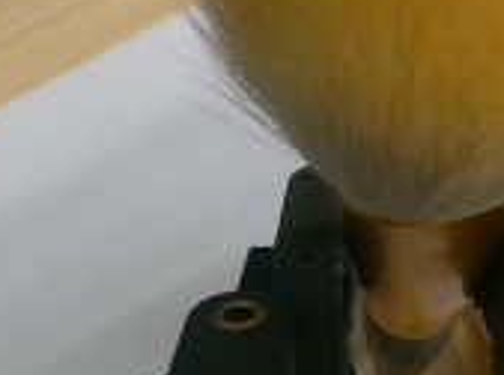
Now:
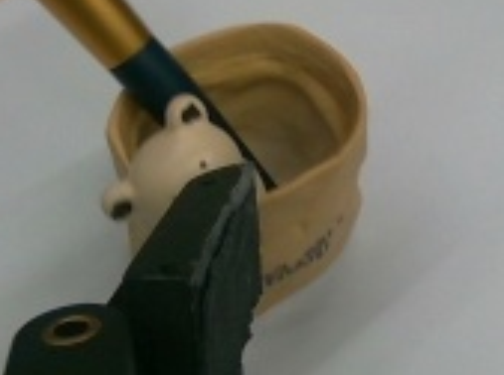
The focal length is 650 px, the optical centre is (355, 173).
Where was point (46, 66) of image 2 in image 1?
[112, 173]
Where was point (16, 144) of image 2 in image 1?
[79, 277]
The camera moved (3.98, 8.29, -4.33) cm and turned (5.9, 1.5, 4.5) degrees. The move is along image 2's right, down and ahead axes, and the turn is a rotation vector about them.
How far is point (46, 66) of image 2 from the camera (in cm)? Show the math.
Same point in image 1: (112, 173)
Lens distortion: small
Without the rotation = (112, 173) rotated by (-5.9, -1.5, -4.5) degrees = (94, 261)
Shift in y = 261 - 66 = 195 px
Pixels from centre = 261 - 173 = 88 px
Depth = (focal length · move down - pixels from centre · move ahead) / shift = (650 · 8.29 - 88 · (-4.33)) / 195 = (5388.5 - (-381.04)) / 195 = 5769.54 / 195 = 29.6 cm
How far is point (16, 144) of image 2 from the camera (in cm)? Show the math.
Same point in image 1: (79, 277)
Lens distortion: small
Without the rotation = (79, 277) rotated by (-5.9, -1.5, -4.5) degrees = (64, 372)
Shift in y = 372 - 144 = 228 px
Pixels from centre = 372 - 173 = 199 px
Depth = (focal length · move down - pixels from centre · move ahead) / shift = (650 · 8.29 - 199 · (-4.33)) / 228 = (5388.5 - (-861.67)) / 228 = 6250.17 / 228 = 27.4 cm
